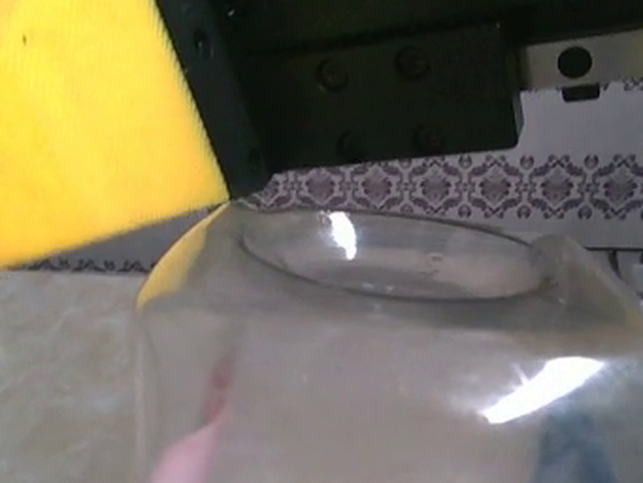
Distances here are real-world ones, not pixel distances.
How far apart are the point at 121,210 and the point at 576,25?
84 millimetres

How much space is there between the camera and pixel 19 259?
9.7 cm

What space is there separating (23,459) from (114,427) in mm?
75

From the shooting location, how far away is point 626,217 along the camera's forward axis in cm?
72.6

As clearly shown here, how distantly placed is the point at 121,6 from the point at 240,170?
4.0 cm

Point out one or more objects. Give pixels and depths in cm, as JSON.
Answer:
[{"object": "bottle", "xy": [393, 482], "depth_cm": 4.6}]

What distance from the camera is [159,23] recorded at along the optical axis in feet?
0.42

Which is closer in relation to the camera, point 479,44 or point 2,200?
point 2,200

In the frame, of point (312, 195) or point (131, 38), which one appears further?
point (312, 195)

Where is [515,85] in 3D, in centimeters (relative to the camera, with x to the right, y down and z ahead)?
(3.6, -2.8, 13.9)

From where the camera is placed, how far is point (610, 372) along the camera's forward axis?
0.166 ft

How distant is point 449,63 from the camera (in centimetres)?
13.6

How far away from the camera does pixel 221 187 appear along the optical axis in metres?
0.14

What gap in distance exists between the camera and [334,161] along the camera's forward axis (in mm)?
155

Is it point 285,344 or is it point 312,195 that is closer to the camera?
point 285,344

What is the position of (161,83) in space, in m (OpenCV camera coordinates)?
(-0.026, -0.026, 0.127)

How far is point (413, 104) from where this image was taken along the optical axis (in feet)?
0.47
